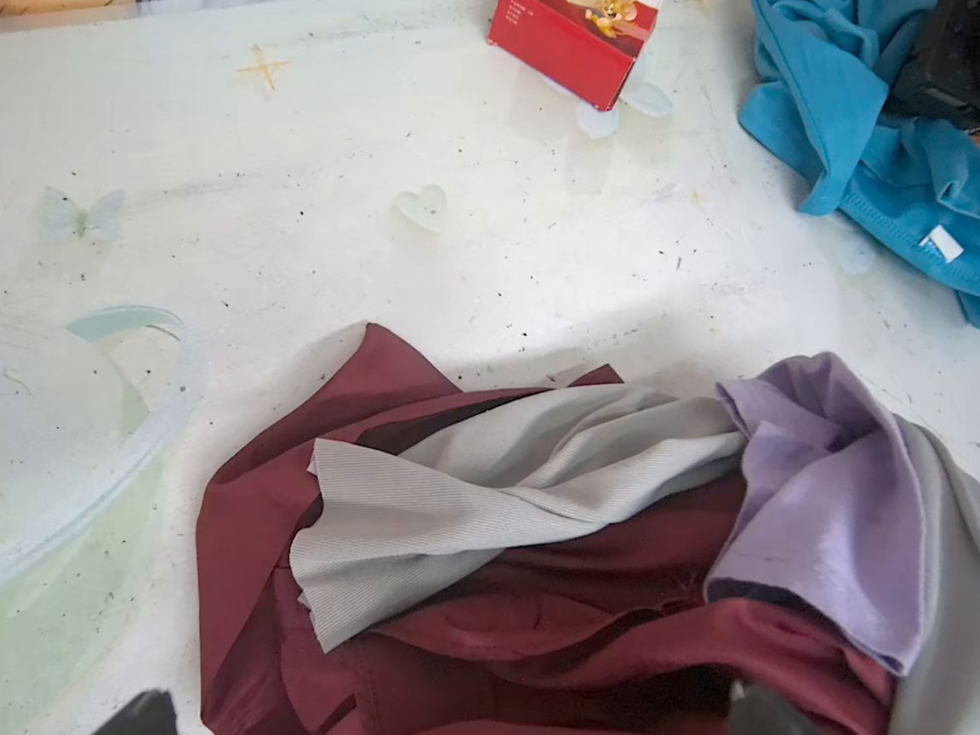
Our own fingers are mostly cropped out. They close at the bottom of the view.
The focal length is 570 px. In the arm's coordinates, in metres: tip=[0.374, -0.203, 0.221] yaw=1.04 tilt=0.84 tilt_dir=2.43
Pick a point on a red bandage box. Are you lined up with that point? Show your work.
Red bandage box: at (584, 15)
Going straight down, the gripper lands at: (382, 678)
Gap right in the image ≈ 0.126 m
Gap up in the image ≈ 0.382 m
Image right, in the arm's axes = (cos(yaw), sin(yaw)) = (cos(1.04), sin(1.04)) = (0.506, 0.862)
Image up, in the arm's axes = (-sin(yaw), cos(yaw)) = (-0.862, 0.506)
Move = gap right × image right + gap up × image up = 0.126 × (0.506, 0.862) + 0.382 × (-0.862, 0.506) = (-0.266, 0.302) m
Goal = tip + move = (0.374, -0.203) + (-0.266, 0.302) = (0.108, 0.099) m
Distance to move = √((-0.266)² + 0.302²) = 0.402 m
Lined up (within 0.02 m)? 0.402 ≥ 0.02, so no
